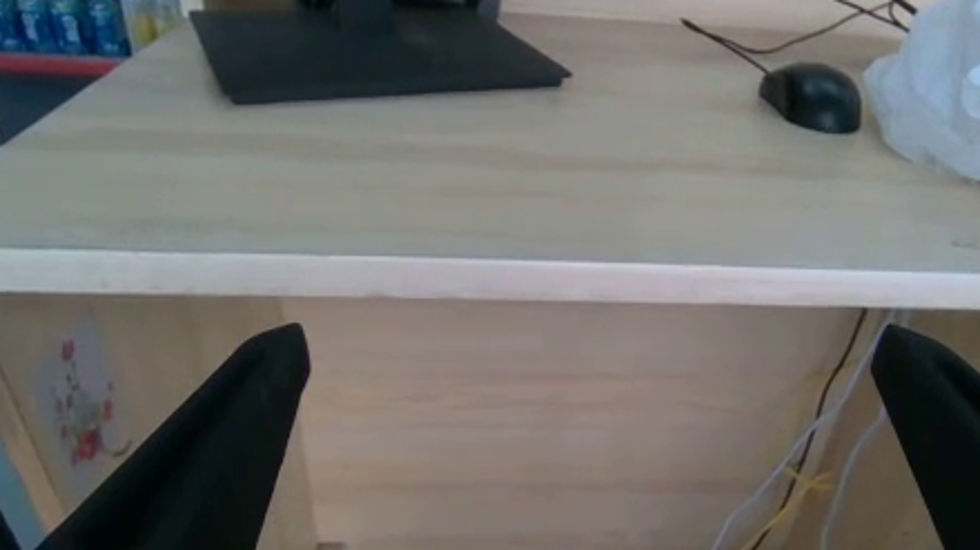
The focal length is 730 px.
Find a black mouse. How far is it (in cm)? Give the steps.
Pixel: (807, 87)
Endpoints: (760, 97), (858, 97)
Size in pixels = 858 - 760 = 98 px
True size ≈ 6.5 cm
Distance = focal length · true size / size in pixels = 730 · 6.5 / 98 = 48.4 cm
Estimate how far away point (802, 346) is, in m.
0.926
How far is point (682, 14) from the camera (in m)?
0.682
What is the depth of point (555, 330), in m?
0.874
